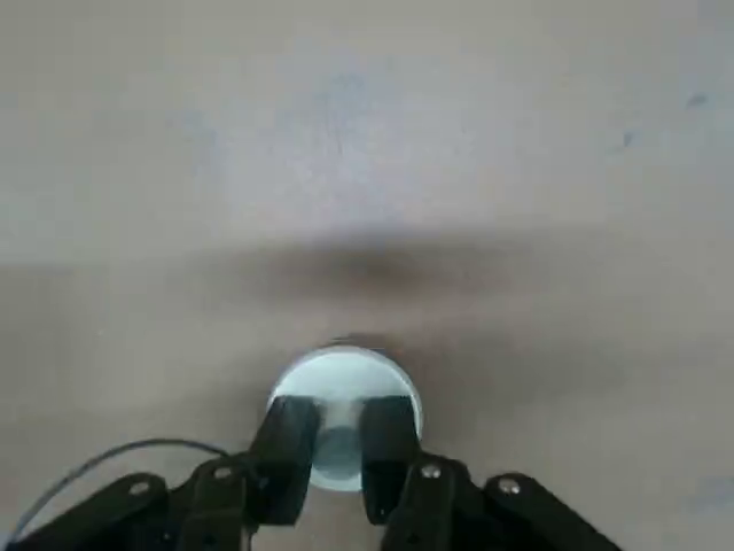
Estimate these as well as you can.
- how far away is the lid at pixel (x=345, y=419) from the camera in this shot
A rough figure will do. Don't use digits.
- one hundred fifty-six millimetres
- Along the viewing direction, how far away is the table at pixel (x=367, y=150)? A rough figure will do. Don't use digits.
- one hundred ninety-four millimetres
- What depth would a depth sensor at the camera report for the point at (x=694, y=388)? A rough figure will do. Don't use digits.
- two hundred nine millimetres
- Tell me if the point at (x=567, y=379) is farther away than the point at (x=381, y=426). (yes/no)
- yes
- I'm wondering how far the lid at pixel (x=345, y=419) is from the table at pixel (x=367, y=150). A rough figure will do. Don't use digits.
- one hundred twelve millimetres
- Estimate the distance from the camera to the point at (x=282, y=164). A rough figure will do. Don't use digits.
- one hundred ninety-five millimetres
